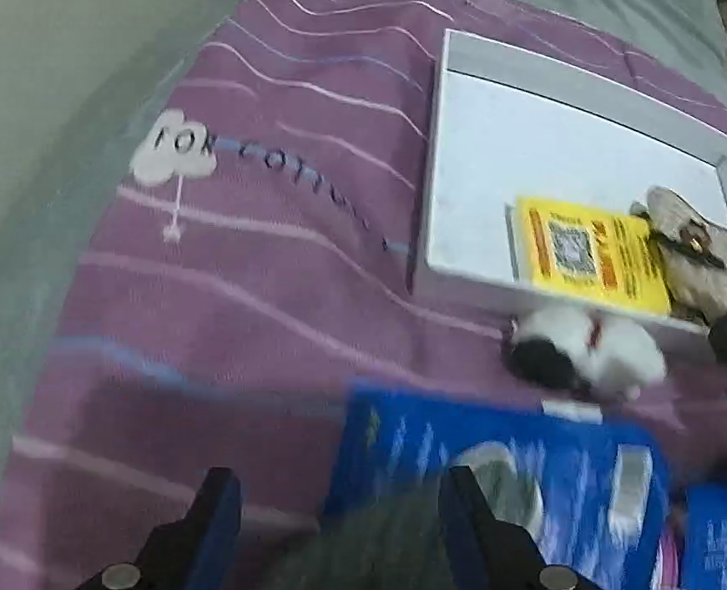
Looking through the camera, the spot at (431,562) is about 12.3 cm away.
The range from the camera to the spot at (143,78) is 47.7 cm.
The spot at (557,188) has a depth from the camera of 32.0 cm.
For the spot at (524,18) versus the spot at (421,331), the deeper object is the spot at (524,18).
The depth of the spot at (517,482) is 13.0 cm.
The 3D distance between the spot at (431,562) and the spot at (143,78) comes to 53.1 cm.
